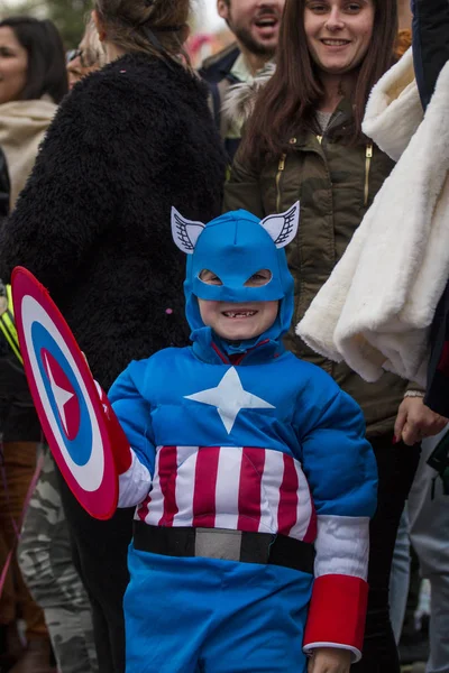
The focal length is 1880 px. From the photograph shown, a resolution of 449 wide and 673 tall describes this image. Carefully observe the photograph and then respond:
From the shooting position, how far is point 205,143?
547 centimetres

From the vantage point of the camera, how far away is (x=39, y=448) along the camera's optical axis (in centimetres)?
637

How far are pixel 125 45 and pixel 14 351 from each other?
3.15 feet

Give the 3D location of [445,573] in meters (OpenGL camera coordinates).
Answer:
(0.64, -0.69, -5.49)

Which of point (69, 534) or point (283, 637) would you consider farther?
point (69, 534)

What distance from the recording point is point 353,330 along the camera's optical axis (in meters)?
3.66

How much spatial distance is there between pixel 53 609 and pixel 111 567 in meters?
1.15

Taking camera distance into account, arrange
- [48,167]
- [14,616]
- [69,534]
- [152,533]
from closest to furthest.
[152,533] < [48,167] < [69,534] < [14,616]

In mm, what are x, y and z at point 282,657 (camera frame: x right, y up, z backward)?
(126, -703, -4108)

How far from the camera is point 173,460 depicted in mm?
4286

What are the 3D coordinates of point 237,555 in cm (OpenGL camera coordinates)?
(3, -48, -414)

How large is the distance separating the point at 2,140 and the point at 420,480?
2258 mm

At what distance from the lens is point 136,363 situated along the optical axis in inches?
179

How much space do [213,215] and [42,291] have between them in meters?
1.54

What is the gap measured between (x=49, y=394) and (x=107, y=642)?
50.4 inches

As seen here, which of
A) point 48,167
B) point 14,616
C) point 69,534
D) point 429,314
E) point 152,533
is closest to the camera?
point 429,314

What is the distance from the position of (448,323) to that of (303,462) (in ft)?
2.98

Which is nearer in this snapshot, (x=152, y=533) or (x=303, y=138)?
(x=152, y=533)

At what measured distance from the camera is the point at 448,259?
11.8 feet

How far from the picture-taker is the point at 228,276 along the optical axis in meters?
4.40

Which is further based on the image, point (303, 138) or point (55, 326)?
point (303, 138)

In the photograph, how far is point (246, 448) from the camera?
4232mm

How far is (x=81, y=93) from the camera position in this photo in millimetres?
5192
